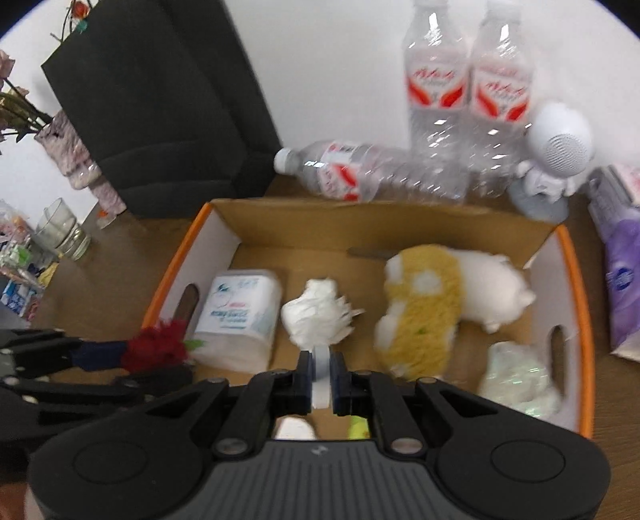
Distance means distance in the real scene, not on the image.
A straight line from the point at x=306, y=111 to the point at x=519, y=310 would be 33 cm long.
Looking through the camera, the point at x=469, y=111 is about 22 cm away.
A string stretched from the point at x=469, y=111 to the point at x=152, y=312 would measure 34 cm.
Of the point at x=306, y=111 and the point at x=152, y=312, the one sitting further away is the point at x=306, y=111.
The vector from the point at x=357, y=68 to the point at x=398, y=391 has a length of 32 cm.
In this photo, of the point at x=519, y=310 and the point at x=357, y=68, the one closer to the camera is the point at x=519, y=310.
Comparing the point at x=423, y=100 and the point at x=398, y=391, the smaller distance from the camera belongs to the point at x=398, y=391.
